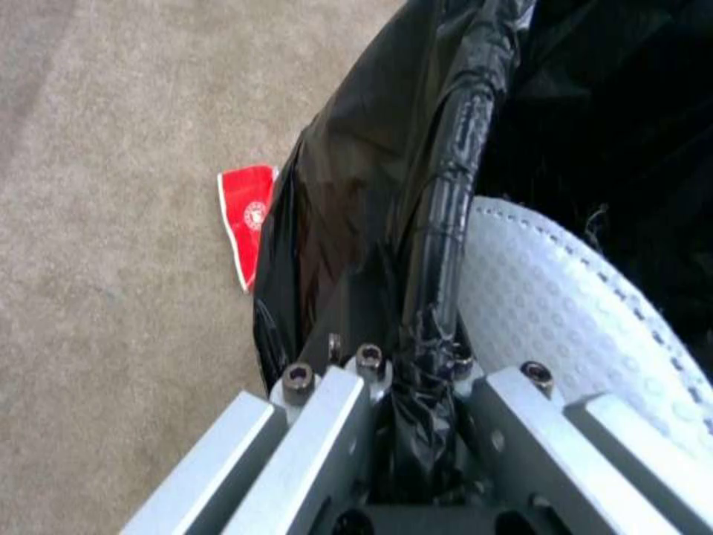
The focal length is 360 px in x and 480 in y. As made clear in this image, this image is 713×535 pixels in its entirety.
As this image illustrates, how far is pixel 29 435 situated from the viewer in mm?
400

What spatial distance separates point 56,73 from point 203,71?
22.6 cm

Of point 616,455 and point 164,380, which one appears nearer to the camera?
point 616,455

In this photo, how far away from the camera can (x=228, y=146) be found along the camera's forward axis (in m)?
0.65

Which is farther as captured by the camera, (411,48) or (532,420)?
(411,48)

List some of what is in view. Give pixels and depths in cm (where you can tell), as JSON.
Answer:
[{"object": "red paper carton", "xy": [248, 215], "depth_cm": 57.2}, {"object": "black bag liner", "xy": [438, 246]}, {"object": "dimpled white slipper sole", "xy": [564, 305]}]

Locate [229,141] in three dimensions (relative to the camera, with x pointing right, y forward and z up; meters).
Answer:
(-0.229, 0.658, 0.167)

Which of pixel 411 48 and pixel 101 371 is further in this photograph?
pixel 101 371

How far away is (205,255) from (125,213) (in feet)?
0.40

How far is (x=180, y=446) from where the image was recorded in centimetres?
44.6

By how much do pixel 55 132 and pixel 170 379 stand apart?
34.3 centimetres

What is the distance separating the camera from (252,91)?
730 millimetres

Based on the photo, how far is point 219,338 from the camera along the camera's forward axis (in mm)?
515

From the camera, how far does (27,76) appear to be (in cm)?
56.4

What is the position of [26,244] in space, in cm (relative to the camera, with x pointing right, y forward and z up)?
(-43.0, 47.3, 1.9)

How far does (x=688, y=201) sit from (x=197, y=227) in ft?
1.86

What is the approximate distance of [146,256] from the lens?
1.715ft

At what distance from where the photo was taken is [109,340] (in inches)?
18.27
